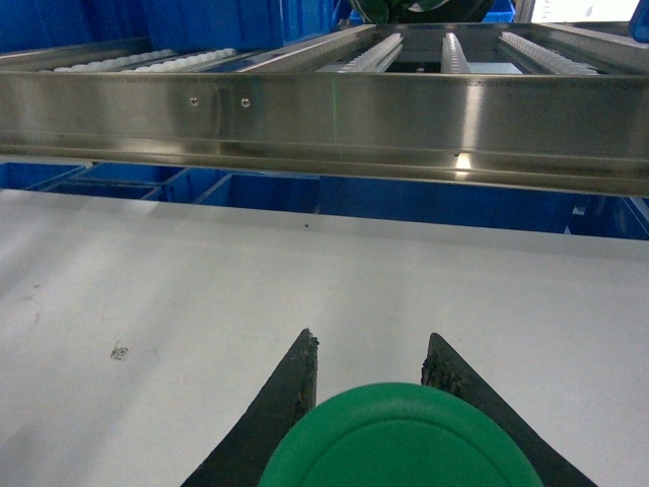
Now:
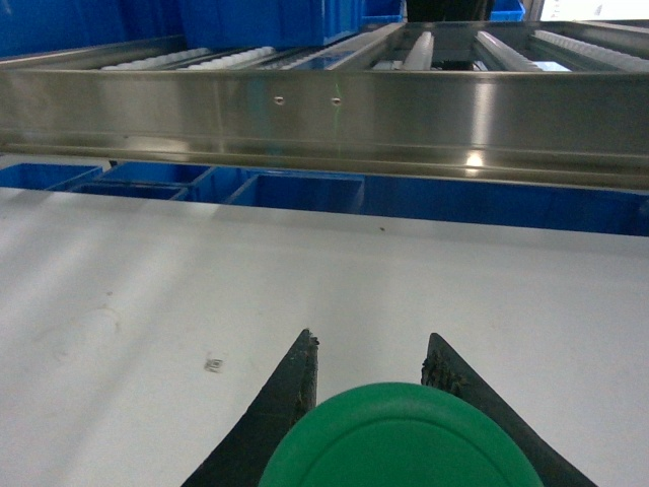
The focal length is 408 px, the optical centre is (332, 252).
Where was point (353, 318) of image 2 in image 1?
[263, 313]
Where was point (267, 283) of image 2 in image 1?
[188, 280]
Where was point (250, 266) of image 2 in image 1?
[176, 263]
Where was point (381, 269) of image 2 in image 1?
[300, 266]
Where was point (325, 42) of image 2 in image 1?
[284, 44]
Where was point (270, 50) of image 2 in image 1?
[231, 51]
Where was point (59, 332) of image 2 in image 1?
out of view
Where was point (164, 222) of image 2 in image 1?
[104, 221]
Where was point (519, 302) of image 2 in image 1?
[427, 299]
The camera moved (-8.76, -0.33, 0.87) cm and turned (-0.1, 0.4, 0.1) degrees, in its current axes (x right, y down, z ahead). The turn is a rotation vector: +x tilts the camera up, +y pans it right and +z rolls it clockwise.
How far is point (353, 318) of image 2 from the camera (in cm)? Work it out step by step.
Match in image 1: (263, 313)
Lens distortion: small
Corrected for the turn = (263, 313) rotated by (0.1, -0.4, -0.1) degrees = (260, 312)
Disparity in x = 260 - 353 = -93 px
Pixels from centre = 260 - 332 = -72 px
Depth = (focal length · move right - pixels from centre · move ahead) / disparity = (408 · (-8.76) - (-72) · 0.87) / (-93) = (-3574.08 - (-62.64)) / (-93) = -3511.44 / (-93) = 37.8 cm
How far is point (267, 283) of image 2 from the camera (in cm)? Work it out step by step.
Match in image 1: (188, 280)
Lens distortion: small
Corrected for the turn = (188, 280) rotated by (0.1, -0.4, -0.1) degrees = (185, 280)
Disparity in x = 185 - 267 = -82 px
Pixels from centre = 185 - 332 = -147 px
Depth = (focal length · move right - pixels from centre · move ahead) / disparity = (408 · (-8.76) - (-147) · 0.87) / (-82) = (-3574.08 - (-127.89)) / (-82) = -3446.19 / (-82) = 42.0 cm
